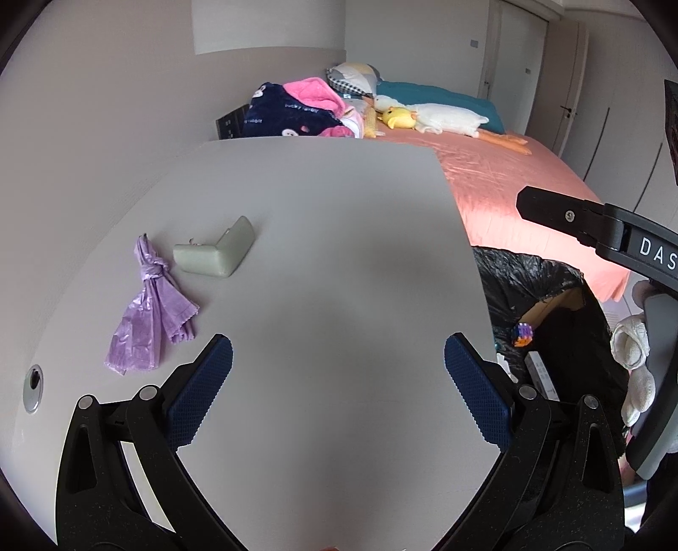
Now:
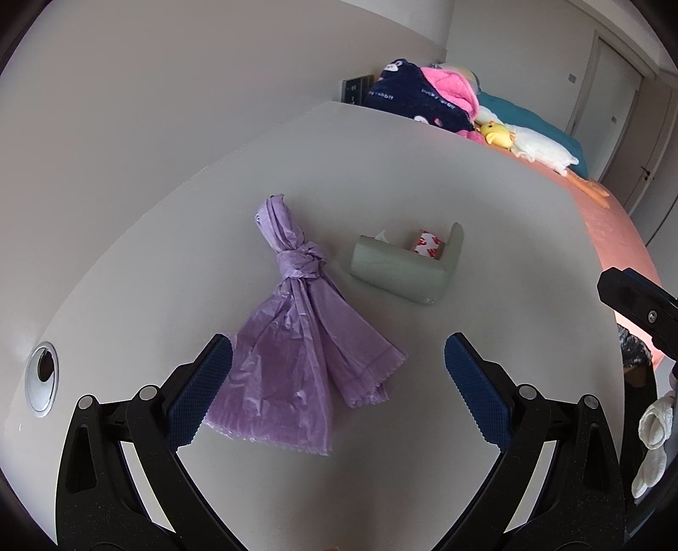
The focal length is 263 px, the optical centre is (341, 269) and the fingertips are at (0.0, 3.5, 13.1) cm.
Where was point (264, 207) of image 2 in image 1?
[136, 244]
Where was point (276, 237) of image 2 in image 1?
[140, 259]
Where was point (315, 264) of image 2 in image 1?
[158, 269]
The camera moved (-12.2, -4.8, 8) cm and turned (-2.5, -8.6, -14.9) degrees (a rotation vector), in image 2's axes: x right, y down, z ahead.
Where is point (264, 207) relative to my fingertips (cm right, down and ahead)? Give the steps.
In image 1: (136, 244)
Lens distortion: too large to triangulate
Depth by eye ≈ 17.1 cm
Right of the camera ≈ -5.3 cm
Down from the camera ≈ -4.3 cm
Offset = (right, down, depth) - fingertips = (-5.3, -4.3, 17.1) - (0.0, 3.5, 13.1) = (-5.3, -7.8, 4.0) cm
If I closed now, would that point be between the fingertips? no
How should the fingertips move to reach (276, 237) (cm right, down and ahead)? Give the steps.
In image 1: (140, 259)
Lens distortion: too large to triangulate
Depth by eye ≈ 16.0 cm
Right of the camera = (x - centre x) · depth / focal length = (276 - 341) · 16.0 / 263 = -4.0 cm
Down from the camera = (y - centre y) · depth / focal length = (237 - 269) · 16.0 / 263 = -1.9 cm
Offset = (right, down, depth) - fingertips = (-4.0, -1.9, 16.0) - (0.0, 3.5, 13.1) = (-4.0, -5.4, 2.9) cm
If I closed now, would that point be between the fingertips? no
